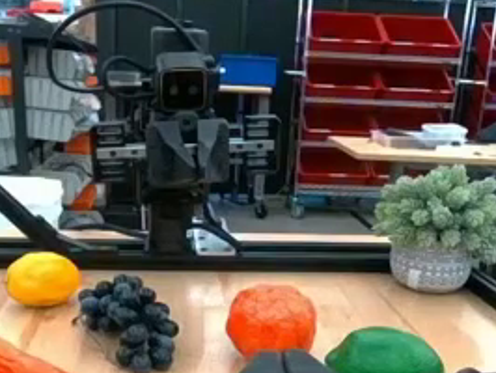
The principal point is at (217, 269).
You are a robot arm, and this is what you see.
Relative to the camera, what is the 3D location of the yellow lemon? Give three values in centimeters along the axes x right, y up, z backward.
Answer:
[-17.6, -0.5, -60.6]
